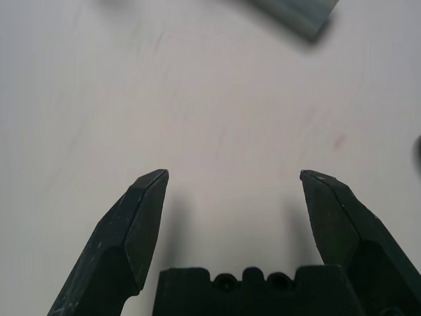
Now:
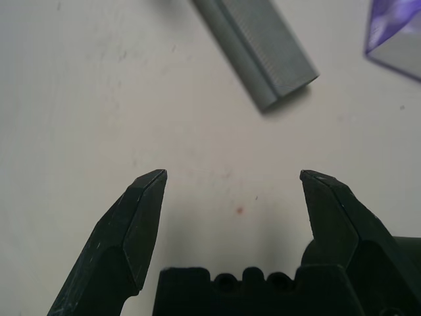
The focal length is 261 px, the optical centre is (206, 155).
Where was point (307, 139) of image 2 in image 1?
[371, 52]
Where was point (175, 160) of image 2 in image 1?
[272, 111]
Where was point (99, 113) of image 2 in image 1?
[181, 91]
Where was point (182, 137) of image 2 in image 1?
[266, 87]
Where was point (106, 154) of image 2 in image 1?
[208, 127]
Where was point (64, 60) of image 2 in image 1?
[124, 54]
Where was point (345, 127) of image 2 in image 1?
[396, 31]
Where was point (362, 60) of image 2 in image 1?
out of view
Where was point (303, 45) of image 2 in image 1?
out of view
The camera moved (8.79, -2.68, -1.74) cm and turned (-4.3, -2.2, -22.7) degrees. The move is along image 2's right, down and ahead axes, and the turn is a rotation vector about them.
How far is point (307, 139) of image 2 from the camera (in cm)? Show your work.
In image 1: (371, 52)
Lens distortion: small
Without the rotation = (371, 52) rotated by (4.3, 2.2, 22.7) degrees = (422, 104)
Parallax in x = 422 - 307 = 115 px
Pixels from centre = 422 - 206 = 216 px
Depth = (focal length * move right - pixels from centre * move ahead) / parallax = (261 * 8.79 - 216 * (-1.74)) / 115 = (2294.19 - (-375.84)) / 115 = 2670.03 / 115 = 23.2 cm
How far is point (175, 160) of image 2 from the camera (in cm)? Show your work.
In image 1: (272, 111)
Lens distortion: small
Without the rotation = (272, 111) rotated by (4.3, 2.2, 22.7) degrees = (299, 122)
Parallax in x = 299 - 175 = 124 px
Pixels from centre = 299 - 206 = 93 px
Depth = (focal length * move right - pixels from centre * move ahead) / parallax = (261 * 8.79 - 93 * (-1.74)) / 124 = (2294.19 - (-161.82)) / 124 = 2456.01 / 124 = 19.8 cm
